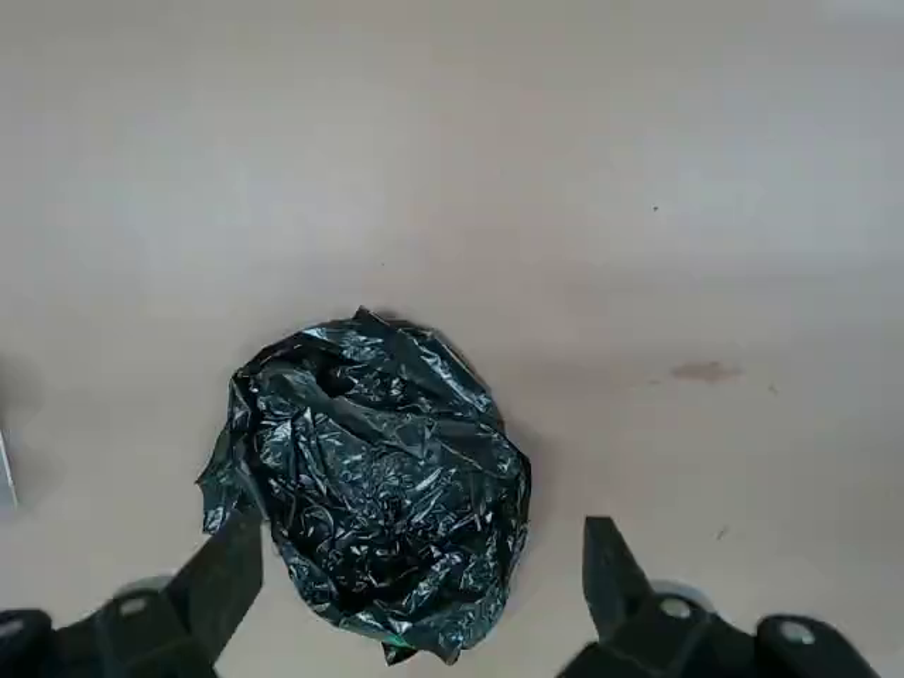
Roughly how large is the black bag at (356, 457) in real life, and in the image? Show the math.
True size ≈ 37.1 cm
Opposite edges: (238, 370), (512, 573)
Size in pixels = √((512 - 238)² + (573 - 370)²) = 341 px
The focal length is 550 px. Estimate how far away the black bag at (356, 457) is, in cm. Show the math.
Depth = focal length · true size / size in pixels = 550 · 37.1 / 341 = 59.8 cm
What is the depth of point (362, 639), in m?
0.67
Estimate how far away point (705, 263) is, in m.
0.60
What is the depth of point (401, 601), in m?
0.59
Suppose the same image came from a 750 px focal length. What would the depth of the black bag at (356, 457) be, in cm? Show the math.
Depth = focal length · true size / size in pixels = 750 · 37.1 / 341 = 81.6 cm
